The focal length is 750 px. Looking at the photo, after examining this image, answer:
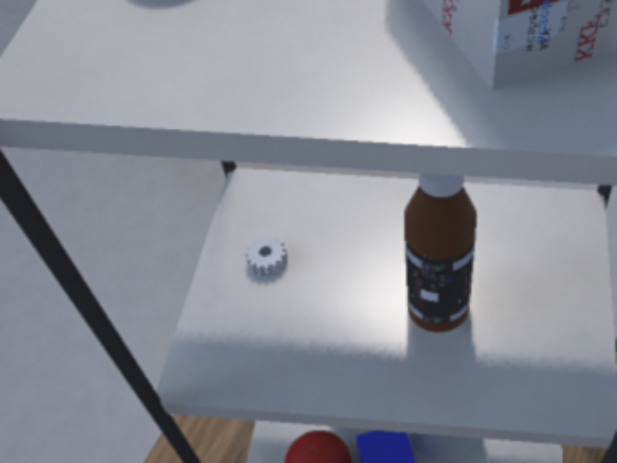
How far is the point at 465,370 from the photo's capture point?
55.8cm

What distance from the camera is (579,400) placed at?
52.9 centimetres

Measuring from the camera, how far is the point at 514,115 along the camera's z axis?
32.3cm

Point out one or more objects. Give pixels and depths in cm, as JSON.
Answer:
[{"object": "gear", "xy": [266, 256], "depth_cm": 65.2}]

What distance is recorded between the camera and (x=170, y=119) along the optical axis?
34.6cm

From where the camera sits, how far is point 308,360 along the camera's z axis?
0.583 metres

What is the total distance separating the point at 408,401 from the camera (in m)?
0.549

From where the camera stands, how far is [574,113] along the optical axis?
319mm

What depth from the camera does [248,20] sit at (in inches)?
15.16
